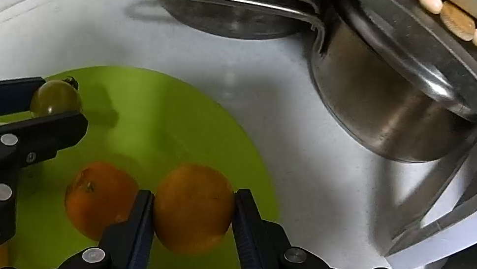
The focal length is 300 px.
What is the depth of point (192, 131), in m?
0.187
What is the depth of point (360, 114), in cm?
18.1
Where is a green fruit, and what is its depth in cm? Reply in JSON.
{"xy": [56, 96], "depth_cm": 14.0}
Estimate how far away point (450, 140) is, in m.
0.150
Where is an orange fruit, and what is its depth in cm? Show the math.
Position in the image: (193, 203)
Edges: (187, 254), (199, 164)
Apparent size = sqrt((199 - 187)^2 + (254 - 164)^2) = 91 px
Real size ≈ 3.4 cm
Distance = focal length * real size / apparent size = 300 * 3.4 / 91 = 11.2 cm
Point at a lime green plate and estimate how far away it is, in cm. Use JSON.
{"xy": [149, 120], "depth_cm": 19.7}
